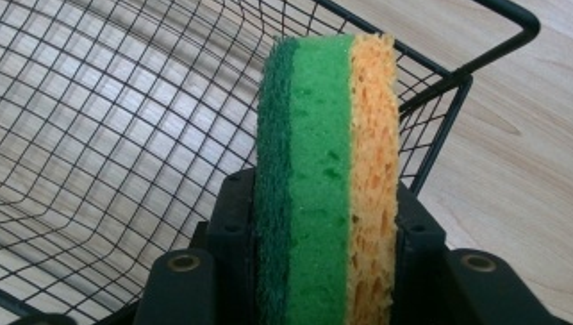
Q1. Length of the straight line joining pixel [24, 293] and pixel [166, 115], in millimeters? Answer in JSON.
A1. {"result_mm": 116}

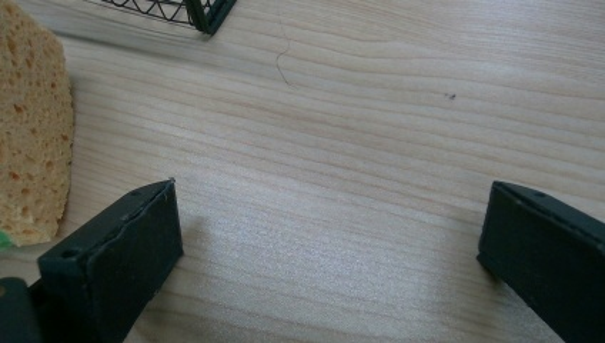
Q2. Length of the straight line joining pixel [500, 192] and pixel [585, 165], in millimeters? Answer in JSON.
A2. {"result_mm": 61}

